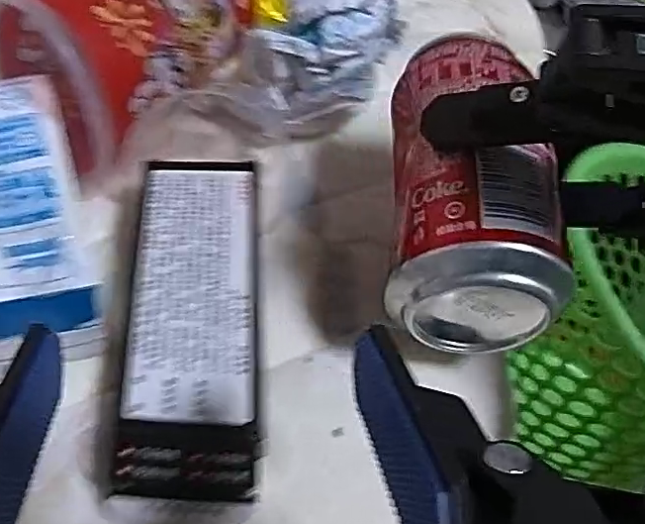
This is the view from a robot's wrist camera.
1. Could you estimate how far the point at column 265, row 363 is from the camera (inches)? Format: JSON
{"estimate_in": 8.4}
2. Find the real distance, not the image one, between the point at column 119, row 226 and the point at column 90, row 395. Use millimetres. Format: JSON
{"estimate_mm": 76}
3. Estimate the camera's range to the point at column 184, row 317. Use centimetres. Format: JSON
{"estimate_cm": 18.9}
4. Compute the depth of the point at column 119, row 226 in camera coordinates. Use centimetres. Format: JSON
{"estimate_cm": 23.3}
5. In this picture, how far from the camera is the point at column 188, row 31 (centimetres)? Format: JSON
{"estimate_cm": 22.5}
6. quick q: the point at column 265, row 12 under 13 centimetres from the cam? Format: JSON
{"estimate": false}
